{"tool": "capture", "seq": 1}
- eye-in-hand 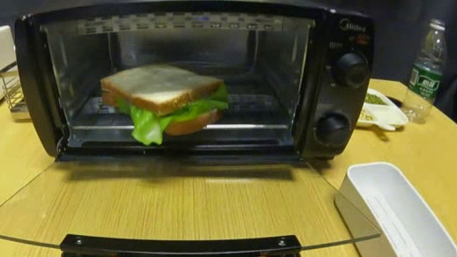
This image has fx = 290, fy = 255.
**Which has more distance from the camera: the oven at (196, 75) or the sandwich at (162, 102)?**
the oven

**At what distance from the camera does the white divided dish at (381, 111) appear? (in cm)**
44.6 centimeters

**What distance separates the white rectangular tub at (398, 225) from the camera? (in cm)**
24.2 centimeters

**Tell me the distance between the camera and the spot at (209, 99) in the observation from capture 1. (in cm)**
28.7 centimeters

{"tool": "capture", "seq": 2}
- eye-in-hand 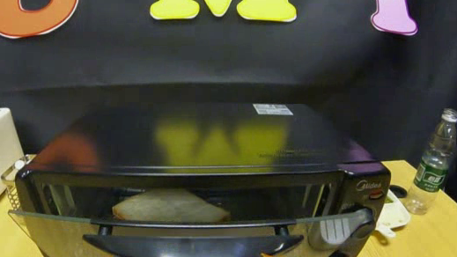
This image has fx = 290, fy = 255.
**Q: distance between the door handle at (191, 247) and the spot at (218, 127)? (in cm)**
17.7 centimeters

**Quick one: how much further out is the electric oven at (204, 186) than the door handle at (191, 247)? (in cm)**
5.7 centimeters

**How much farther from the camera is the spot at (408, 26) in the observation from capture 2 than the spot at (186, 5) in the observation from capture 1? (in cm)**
44.3 centimeters

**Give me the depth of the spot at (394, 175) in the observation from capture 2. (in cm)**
58.6 centimeters

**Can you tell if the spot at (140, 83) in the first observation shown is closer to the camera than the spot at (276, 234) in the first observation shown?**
no

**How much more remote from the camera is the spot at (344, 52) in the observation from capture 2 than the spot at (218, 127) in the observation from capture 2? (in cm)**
35.6 centimeters

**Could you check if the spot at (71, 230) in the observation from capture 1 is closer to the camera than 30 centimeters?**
yes

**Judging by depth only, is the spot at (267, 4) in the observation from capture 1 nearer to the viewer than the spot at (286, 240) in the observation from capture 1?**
no

